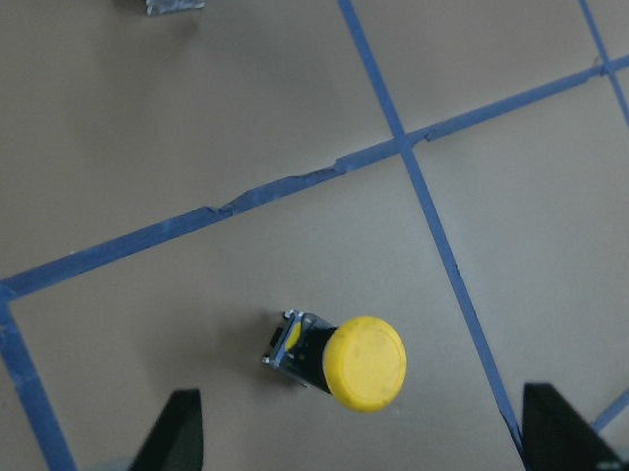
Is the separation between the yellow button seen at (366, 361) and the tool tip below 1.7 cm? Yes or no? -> No
